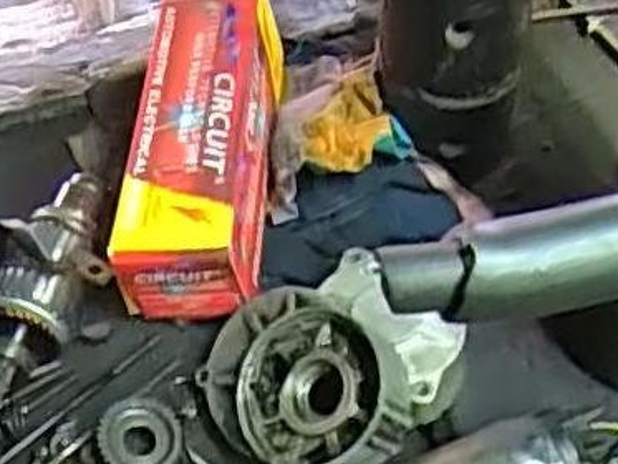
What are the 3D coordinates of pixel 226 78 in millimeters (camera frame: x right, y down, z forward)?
(-48, -89, 590)

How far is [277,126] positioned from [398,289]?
12.56 inches

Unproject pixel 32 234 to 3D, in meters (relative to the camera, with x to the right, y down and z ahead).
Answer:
(-0.152, 0.002, 0.552)

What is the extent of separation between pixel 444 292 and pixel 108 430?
10.20 inches

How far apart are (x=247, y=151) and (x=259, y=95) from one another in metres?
0.050

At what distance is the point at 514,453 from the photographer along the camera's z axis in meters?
0.486

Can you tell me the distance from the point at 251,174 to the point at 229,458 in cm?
15.2

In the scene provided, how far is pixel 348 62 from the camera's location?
681 millimetres

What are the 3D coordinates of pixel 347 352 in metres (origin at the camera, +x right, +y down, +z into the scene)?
(0.017, 0.058, 0.512)

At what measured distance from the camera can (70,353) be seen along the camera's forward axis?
568mm

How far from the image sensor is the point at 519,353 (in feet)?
1.895

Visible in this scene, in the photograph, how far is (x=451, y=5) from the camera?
0.535 meters

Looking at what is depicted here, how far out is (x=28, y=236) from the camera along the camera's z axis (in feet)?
1.805

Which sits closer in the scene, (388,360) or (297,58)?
(388,360)

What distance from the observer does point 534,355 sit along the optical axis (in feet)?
1.902

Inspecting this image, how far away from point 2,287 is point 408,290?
0.974 ft

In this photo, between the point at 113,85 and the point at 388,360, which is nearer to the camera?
the point at 388,360

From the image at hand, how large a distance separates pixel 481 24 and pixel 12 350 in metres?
0.296

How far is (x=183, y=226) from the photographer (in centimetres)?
53.8

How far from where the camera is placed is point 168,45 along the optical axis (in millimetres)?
629
